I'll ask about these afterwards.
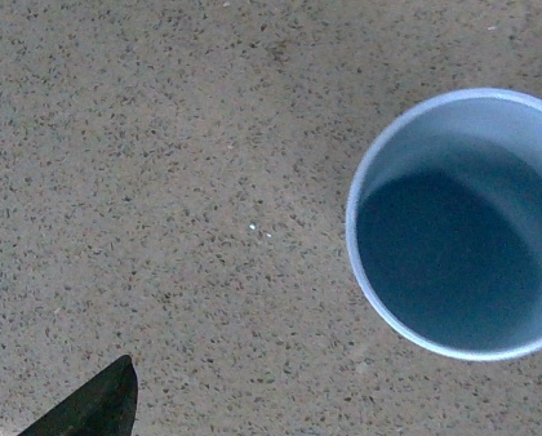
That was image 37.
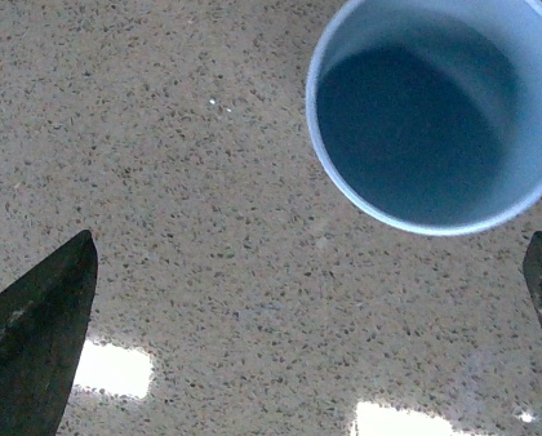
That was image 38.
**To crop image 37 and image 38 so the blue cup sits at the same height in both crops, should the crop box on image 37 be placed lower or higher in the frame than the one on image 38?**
Lower.

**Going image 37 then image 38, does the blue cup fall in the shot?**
No.

